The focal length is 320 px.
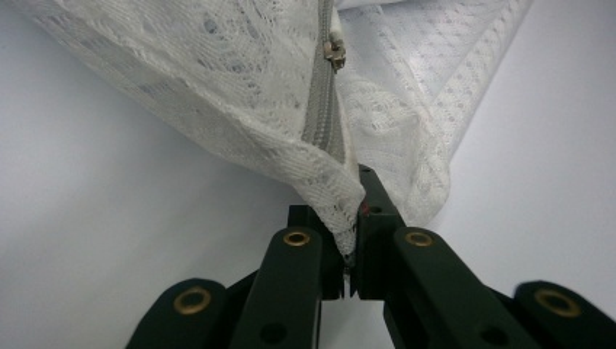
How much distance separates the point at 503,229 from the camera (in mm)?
143

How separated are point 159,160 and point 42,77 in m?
0.057

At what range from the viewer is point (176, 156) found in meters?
0.124

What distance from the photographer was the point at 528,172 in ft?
0.503

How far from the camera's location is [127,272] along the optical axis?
0.363 feet

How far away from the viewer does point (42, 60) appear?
0.411 ft

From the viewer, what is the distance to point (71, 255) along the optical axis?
4.27 inches

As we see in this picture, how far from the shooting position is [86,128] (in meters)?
0.121

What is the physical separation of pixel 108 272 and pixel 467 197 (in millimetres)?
150

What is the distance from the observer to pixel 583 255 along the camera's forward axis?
5.68 inches

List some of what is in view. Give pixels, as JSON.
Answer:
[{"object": "grey zipper", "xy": [320, 118]}, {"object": "mesh bag", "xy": [240, 109]}]

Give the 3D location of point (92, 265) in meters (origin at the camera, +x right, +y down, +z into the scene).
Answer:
(-0.075, 0.032, 0.109)

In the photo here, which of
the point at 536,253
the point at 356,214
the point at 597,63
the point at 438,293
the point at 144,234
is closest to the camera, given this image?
the point at 438,293

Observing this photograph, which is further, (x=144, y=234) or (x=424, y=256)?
(x=144, y=234)

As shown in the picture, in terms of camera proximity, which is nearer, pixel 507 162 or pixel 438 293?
pixel 438 293

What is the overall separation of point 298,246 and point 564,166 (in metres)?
0.159

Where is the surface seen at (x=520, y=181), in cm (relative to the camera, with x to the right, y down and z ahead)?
(10.3, 0.3, 15.1)

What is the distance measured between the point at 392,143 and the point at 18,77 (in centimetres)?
14.9
